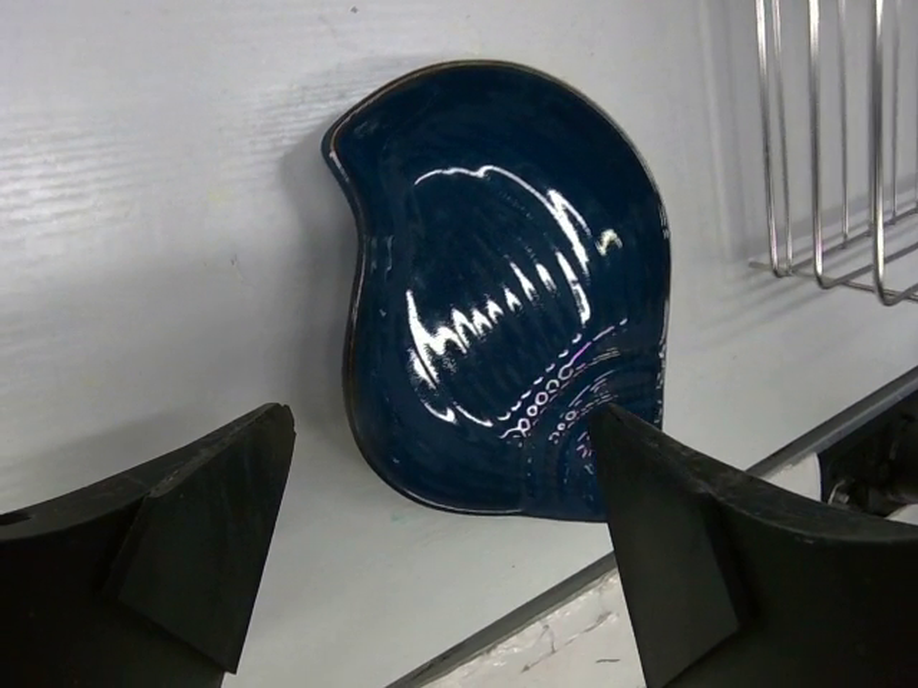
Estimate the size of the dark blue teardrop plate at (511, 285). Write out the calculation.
Actual size ~ 16.8 cm
Opposite edges: (483, 62), (525, 513)
Apparent size = sqrt((525 - 483)**2 + (513 - 62)**2) = 453 px
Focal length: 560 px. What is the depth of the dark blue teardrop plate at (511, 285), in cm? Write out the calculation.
Depth = focal length * actual size / apparent size = 560 * 16.8 / 453 = 20.8 cm
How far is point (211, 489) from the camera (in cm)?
10.3
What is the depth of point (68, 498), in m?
0.09
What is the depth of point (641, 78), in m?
0.26
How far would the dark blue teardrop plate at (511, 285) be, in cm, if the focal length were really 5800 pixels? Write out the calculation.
Depth = focal length * actual size / apparent size = 5800 * 16.8 / 453 = 215.1 cm
